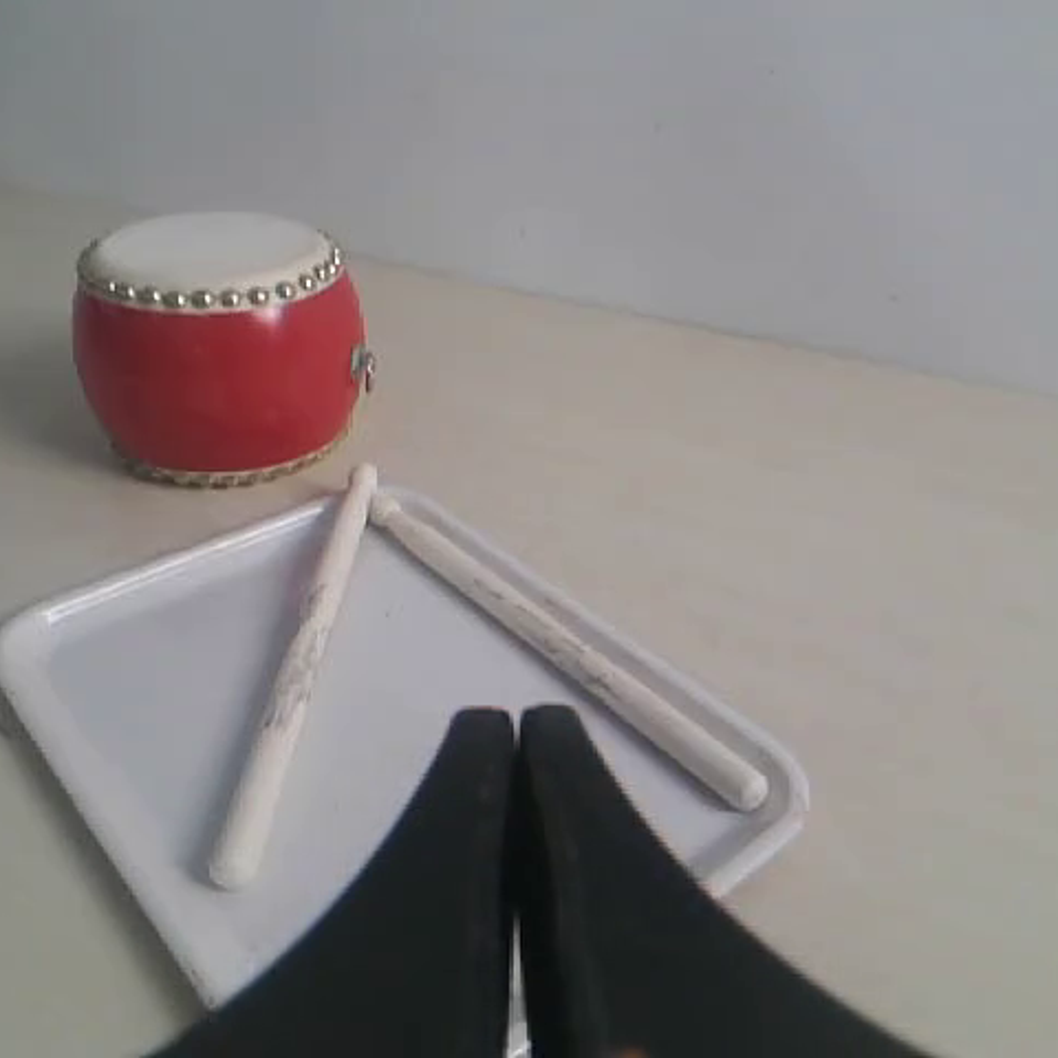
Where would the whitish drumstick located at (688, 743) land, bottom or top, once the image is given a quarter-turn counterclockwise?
top
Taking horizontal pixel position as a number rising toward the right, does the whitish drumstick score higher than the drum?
yes
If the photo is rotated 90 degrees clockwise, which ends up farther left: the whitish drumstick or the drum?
the whitish drumstick
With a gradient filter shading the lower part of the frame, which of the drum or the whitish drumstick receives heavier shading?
the whitish drumstick
